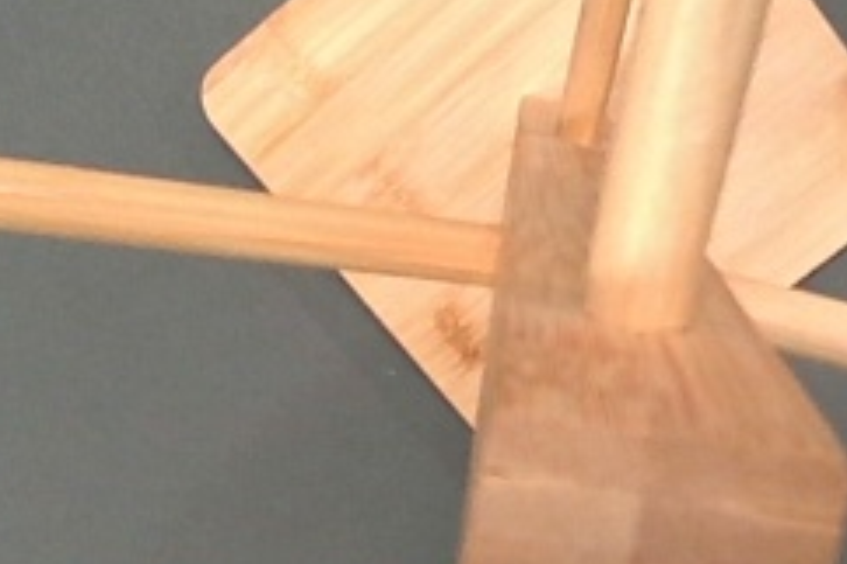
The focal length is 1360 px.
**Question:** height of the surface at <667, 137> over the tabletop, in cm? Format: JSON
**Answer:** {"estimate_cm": 31.5}

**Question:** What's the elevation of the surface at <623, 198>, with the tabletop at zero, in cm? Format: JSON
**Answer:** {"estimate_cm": 31.3}

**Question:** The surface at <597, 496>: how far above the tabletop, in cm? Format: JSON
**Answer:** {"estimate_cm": 33.9}

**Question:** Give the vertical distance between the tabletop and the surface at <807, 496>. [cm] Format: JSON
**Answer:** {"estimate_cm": 33.9}

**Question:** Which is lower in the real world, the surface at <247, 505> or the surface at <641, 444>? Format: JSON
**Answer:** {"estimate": "surface at <247, 505>"}

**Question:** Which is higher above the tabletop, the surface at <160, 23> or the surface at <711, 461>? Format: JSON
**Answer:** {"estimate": "surface at <711, 461>"}

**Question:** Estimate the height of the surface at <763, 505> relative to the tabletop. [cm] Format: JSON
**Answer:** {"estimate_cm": 33.9}

